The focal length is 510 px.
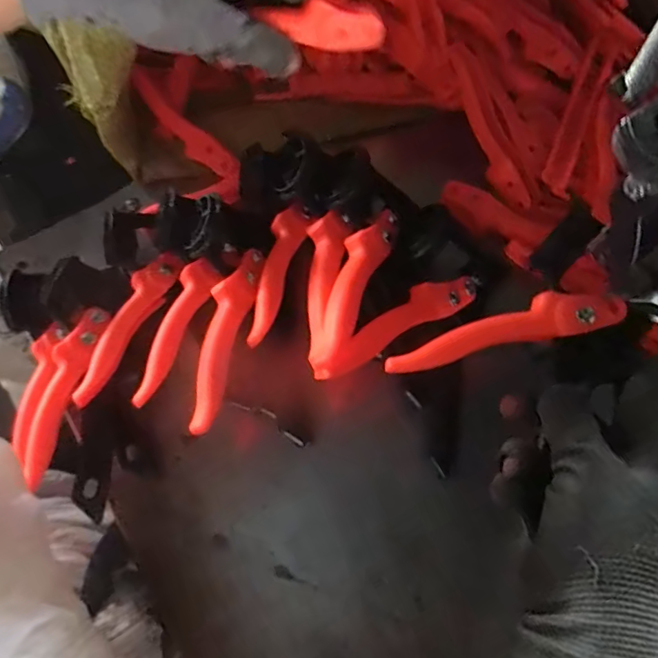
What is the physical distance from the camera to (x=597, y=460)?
0.218m

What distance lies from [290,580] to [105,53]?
0.360 meters

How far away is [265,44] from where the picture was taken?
0.887ft

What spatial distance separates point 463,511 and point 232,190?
0.278 meters

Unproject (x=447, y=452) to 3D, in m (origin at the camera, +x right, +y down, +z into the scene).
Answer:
(0.076, 0.080, 0.328)

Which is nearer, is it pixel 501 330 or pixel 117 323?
pixel 501 330

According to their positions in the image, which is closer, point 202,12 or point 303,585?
point 202,12

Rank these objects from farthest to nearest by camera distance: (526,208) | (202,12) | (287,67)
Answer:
1. (526,208)
2. (287,67)
3. (202,12)

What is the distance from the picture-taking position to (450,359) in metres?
0.274

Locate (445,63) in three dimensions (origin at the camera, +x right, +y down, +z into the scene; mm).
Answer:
(81, -185, 354)

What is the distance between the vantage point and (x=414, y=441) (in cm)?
33.7

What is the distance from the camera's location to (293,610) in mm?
316

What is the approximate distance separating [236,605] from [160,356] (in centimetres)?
16.4

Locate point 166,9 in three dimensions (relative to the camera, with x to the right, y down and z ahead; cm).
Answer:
(-7.6, -14.9, 23.7)

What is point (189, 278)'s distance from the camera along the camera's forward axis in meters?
0.338

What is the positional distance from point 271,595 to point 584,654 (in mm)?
190

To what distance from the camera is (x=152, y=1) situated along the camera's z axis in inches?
9.11

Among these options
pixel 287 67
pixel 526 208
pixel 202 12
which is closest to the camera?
pixel 202 12

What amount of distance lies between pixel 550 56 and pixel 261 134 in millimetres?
228

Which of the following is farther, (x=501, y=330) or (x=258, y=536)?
(x=258, y=536)

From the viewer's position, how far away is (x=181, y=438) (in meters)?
0.353

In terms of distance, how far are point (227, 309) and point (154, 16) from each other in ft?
0.524

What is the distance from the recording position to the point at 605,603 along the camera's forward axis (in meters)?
0.193
